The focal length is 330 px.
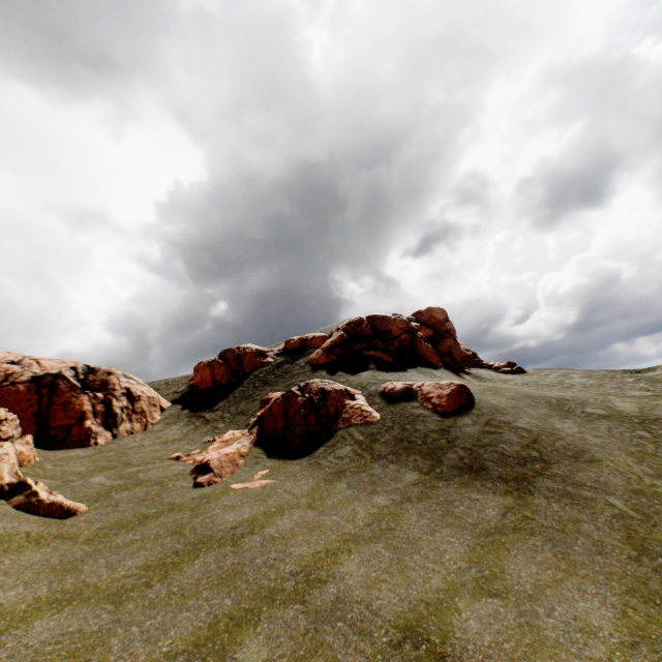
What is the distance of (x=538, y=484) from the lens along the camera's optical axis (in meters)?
11.6

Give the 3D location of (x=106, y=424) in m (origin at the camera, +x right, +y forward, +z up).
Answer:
(-14.59, 21.47, -6.07)

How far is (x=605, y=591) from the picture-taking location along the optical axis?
7598 mm

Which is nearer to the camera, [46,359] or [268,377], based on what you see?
[268,377]

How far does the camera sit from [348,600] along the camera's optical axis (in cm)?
751

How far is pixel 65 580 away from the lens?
27.2ft

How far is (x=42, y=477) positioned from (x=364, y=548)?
1436cm

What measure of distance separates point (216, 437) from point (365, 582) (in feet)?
47.0

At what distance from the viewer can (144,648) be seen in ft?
21.5

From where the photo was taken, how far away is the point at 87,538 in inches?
404

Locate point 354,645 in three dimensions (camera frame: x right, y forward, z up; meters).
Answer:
(0.45, 6.39, -6.08)

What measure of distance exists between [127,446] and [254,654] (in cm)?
1736

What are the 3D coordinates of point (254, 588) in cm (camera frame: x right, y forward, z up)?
(-186, 811, -630)

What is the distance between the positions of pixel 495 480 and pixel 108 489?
50.8ft

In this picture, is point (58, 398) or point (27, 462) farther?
point (58, 398)

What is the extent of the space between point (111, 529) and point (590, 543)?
47.2 ft

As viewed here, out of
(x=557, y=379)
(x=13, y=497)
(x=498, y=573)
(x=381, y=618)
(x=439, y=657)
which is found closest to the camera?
(x=439, y=657)

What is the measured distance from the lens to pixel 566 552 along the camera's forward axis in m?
8.83

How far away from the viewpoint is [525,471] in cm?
1243

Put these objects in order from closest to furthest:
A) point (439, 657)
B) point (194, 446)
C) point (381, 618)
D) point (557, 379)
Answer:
point (439, 657)
point (381, 618)
point (194, 446)
point (557, 379)

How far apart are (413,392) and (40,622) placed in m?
16.5

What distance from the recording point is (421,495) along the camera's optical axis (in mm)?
12070

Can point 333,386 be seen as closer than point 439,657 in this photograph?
No
